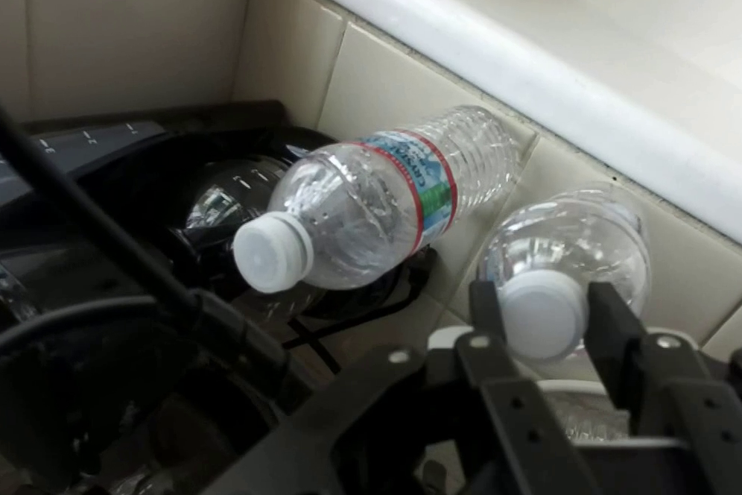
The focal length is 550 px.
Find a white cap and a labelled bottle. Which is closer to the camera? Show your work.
White cap: at (272, 238), depth ≈ 20.0 cm
Labelled bottle: at (367, 200), depth ≈ 22.3 cm
Depths: 20.0 < 22.3
Closer to the camera: white cap
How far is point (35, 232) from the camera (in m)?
0.25
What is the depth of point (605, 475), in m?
0.09
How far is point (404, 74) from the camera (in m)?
0.37
